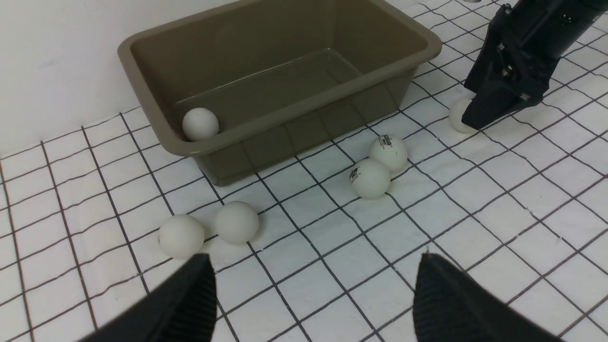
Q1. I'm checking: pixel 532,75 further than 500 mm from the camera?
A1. No.

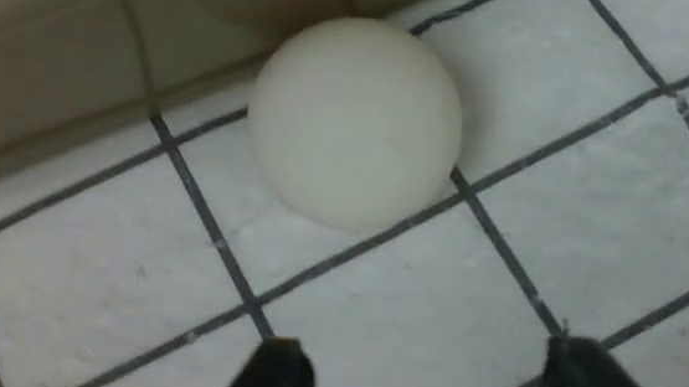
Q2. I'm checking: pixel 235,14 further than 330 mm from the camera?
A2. No.

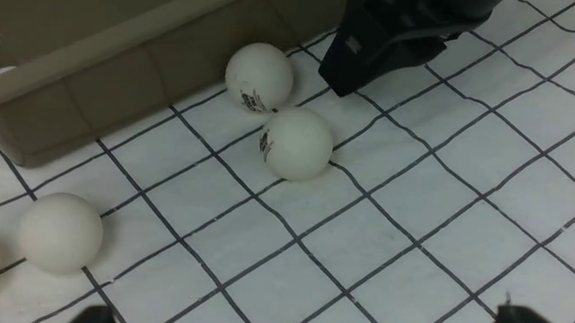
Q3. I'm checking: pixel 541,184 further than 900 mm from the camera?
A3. No.

